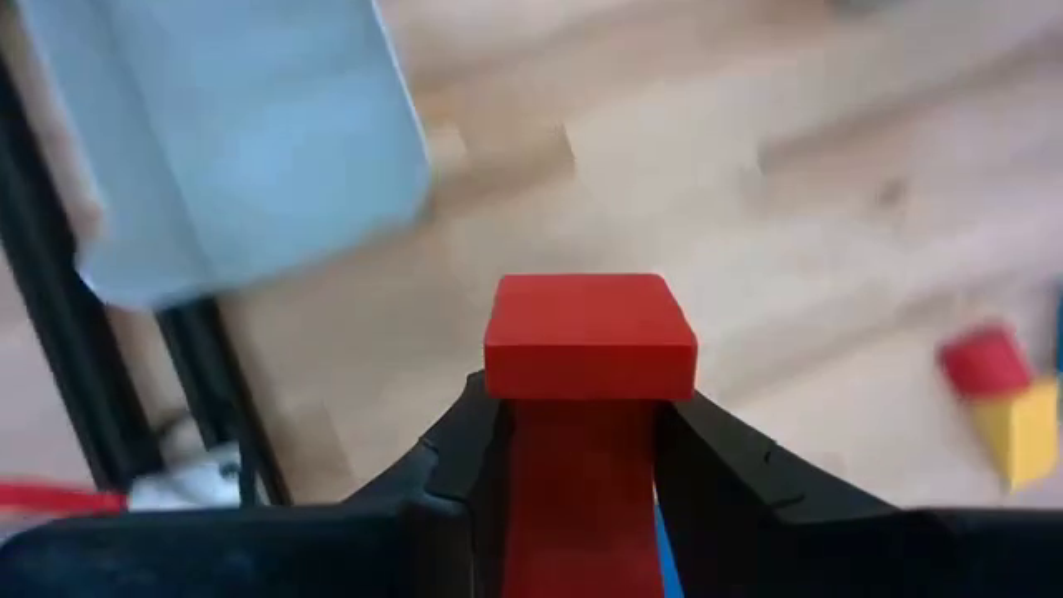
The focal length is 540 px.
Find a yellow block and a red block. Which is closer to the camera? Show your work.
Yellow block: at (1017, 424), depth ~ 28.0 cm
Red block: at (588, 341), depth ~ 8.0 cm
Comparison: 8.0 < 28.0
Closer: red block
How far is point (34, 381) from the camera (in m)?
0.274
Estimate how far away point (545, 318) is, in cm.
9.0
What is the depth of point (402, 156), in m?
0.280
